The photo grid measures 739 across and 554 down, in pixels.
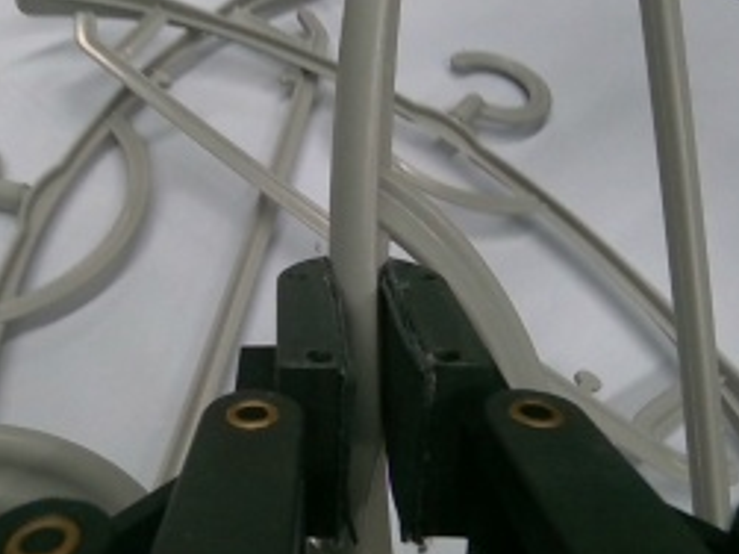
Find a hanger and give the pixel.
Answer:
(366, 145)

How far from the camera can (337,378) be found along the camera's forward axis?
0.076m

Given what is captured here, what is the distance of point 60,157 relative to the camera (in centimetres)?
28.7

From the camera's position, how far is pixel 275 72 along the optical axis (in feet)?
1.143

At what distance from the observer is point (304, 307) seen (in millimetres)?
90

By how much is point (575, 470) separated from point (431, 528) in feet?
0.075

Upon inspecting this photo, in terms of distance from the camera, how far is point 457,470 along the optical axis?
0.078m

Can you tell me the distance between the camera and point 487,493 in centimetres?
7.3

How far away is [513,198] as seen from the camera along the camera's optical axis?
323 mm

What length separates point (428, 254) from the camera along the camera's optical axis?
148 mm

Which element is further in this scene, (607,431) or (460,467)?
(607,431)

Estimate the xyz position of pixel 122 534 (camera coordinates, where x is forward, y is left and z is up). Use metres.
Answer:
(0.061, 0.025, -0.026)

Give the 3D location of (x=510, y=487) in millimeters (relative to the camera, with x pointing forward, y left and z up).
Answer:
(65, -14, -21)

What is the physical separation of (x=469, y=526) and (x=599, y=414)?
20.3 centimetres

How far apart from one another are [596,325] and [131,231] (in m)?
0.208

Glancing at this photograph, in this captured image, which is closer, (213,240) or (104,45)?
(213,240)

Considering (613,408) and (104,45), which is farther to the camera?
(104,45)

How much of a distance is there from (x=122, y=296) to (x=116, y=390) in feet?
0.138
